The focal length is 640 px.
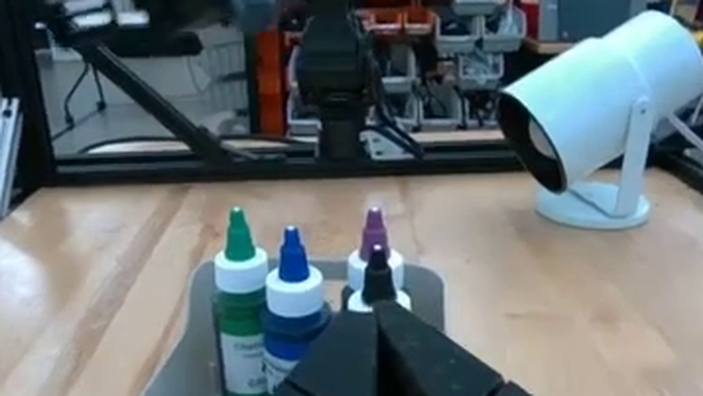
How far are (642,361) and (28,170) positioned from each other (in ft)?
2.110

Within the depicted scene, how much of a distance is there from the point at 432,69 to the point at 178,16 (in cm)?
212.3

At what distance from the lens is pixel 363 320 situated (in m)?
0.097

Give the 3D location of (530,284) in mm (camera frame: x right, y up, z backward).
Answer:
(135, -66, -492)

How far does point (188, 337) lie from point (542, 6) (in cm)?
218.2

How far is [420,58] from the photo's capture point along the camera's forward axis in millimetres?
2363

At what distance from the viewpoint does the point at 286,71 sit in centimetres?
256.2

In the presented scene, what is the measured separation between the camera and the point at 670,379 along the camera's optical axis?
0.380 meters

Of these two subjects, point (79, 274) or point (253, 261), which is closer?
point (253, 261)

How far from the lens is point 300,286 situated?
0.293 m

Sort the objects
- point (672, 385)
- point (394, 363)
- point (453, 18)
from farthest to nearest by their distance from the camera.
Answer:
point (453, 18), point (672, 385), point (394, 363)

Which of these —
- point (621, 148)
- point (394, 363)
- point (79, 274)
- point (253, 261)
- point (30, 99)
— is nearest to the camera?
point (394, 363)

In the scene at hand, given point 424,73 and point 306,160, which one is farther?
point 424,73

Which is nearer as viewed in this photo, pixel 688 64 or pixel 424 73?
pixel 688 64

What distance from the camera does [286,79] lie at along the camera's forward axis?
101.22 inches

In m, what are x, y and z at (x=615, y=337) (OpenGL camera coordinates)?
(0.170, -0.091, -0.423)

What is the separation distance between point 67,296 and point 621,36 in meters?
0.508

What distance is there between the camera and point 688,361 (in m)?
0.397

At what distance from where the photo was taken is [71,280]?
51.2 cm

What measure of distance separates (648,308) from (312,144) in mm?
450

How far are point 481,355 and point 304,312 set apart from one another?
0.159 m

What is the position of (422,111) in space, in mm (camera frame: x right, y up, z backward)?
(257, 319, -2402)

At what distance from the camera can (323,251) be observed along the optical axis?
55.6cm
